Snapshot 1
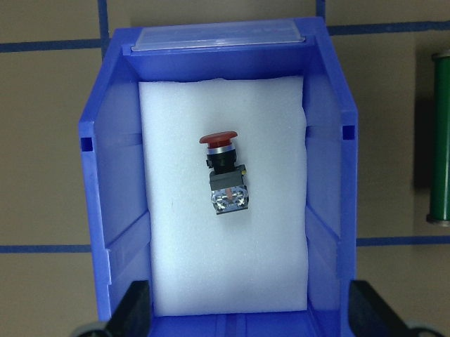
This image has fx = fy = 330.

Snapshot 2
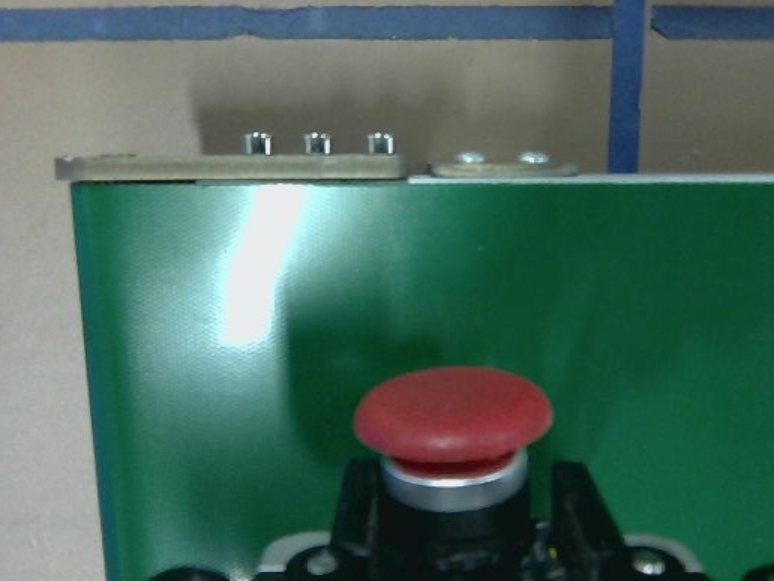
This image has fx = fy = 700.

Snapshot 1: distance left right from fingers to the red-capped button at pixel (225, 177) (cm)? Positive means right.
-1.5
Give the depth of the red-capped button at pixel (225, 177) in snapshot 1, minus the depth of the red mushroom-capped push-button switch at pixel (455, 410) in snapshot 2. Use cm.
17.8
